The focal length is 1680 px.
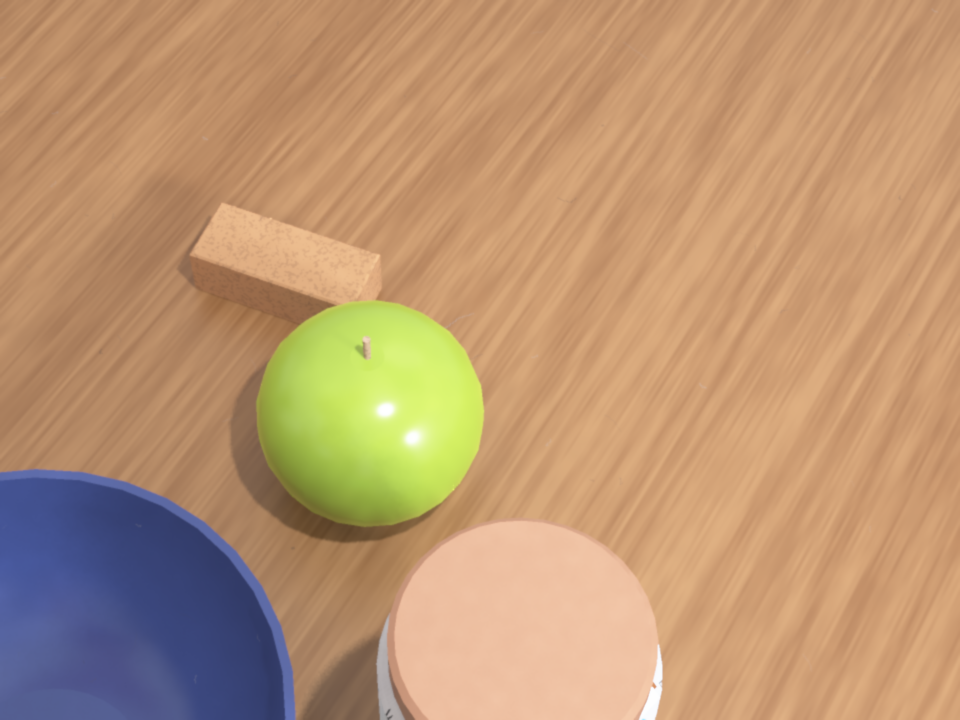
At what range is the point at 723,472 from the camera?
605 mm

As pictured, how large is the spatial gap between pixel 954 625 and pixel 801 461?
79mm

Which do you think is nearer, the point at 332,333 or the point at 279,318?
the point at 332,333

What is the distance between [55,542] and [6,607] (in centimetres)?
2.9

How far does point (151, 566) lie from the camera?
0.541m

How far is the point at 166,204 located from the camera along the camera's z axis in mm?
665

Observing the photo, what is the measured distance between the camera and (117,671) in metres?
0.551

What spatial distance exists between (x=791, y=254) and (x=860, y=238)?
0.097ft

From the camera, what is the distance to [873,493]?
602mm

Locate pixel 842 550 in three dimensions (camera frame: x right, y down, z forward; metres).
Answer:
(0.127, 0.067, 0.590)

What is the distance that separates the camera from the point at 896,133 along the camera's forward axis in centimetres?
69.5

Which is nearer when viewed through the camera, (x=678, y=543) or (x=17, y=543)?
(x=17, y=543)

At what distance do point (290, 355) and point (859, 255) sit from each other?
0.789ft

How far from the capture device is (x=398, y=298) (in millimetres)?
643

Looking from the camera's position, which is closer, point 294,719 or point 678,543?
point 294,719

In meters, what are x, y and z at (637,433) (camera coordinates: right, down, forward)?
(0.058, 0.027, 0.613)

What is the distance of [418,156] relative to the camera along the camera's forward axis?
0.681 meters
